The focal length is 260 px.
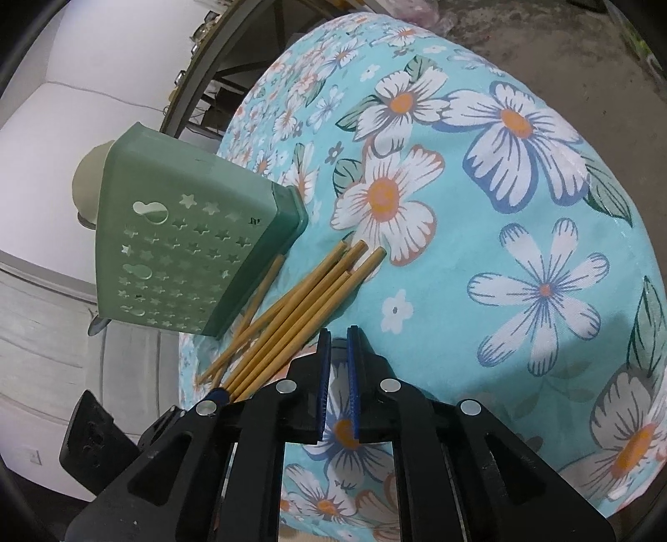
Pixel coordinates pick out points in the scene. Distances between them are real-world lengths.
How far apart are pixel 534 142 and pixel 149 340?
1.876 metres

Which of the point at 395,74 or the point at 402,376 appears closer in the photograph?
the point at 402,376

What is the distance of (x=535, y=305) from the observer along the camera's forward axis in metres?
0.064

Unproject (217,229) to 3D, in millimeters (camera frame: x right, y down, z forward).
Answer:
(-83, -30, 156)

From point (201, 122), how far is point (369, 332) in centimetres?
182.8

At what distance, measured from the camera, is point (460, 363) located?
0.078m

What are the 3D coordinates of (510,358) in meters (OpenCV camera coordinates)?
(0.054, 0.027, 0.066)

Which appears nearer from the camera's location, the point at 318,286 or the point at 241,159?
the point at 318,286

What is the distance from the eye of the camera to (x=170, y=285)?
17.7 centimetres

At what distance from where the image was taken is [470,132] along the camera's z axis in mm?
87

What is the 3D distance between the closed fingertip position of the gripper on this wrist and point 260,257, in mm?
98

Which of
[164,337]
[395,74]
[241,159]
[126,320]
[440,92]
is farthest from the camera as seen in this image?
[164,337]

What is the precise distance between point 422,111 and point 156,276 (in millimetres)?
212

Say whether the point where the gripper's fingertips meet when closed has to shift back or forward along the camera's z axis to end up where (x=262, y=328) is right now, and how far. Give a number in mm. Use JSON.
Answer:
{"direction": "forward", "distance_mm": 40}

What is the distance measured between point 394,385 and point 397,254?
0.054m

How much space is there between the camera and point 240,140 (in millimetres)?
398

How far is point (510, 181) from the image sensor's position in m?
0.075

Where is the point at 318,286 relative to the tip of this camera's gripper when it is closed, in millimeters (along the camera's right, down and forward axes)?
(-13, -30, 3)

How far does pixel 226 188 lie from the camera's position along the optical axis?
14.0 centimetres

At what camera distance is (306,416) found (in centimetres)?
6.9

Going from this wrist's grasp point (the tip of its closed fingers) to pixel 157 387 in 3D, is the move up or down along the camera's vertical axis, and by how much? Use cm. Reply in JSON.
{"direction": "down", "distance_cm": 68.8}

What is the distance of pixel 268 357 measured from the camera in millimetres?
150

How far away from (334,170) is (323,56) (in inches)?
8.31

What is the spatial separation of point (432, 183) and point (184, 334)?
0.442 metres

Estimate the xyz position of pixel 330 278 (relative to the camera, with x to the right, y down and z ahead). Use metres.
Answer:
(-0.005, 0.002, 0.129)

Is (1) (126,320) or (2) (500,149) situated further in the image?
(1) (126,320)

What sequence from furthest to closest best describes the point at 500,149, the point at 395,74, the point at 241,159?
the point at 241,159, the point at 395,74, the point at 500,149
